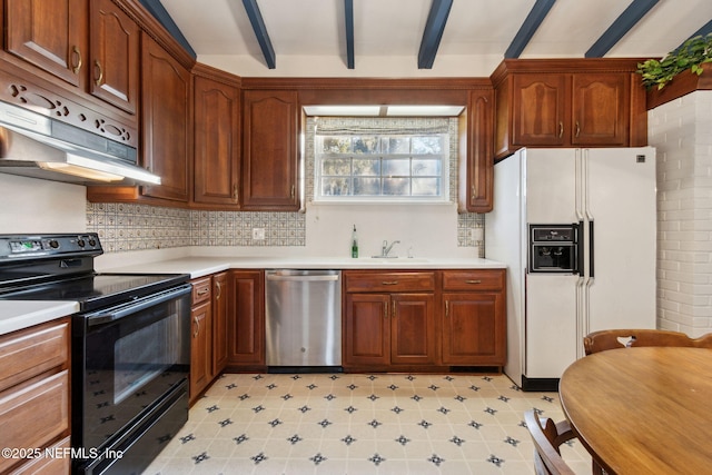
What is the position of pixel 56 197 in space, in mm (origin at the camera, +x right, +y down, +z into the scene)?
(-1723, -230, 1862)

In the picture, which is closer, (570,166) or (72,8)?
(72,8)

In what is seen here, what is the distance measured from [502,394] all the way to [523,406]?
0.60 feet

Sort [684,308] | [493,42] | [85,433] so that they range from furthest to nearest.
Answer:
[493,42] → [684,308] → [85,433]

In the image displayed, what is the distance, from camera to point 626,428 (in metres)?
0.69

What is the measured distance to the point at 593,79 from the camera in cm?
261

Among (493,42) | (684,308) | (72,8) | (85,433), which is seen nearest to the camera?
(85,433)

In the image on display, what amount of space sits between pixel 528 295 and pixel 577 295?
0.35 m

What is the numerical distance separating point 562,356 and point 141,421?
269cm

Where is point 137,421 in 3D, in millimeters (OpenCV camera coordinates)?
(-1039, 873, 1540)

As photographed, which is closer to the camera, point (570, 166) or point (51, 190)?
point (51, 190)

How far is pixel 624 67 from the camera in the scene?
2580 mm

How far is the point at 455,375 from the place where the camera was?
8.82 feet

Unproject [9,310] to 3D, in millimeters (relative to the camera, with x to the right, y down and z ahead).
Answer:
(-1156, 245, 1081)

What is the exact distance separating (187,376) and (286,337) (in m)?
0.81

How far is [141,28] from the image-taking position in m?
2.05

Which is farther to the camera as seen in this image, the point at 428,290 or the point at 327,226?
the point at 327,226

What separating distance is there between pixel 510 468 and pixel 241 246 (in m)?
2.74

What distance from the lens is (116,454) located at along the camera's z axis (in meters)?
1.39

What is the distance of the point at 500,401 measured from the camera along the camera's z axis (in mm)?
2293

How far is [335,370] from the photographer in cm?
270

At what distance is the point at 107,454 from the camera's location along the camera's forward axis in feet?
4.41

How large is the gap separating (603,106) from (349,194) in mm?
2286
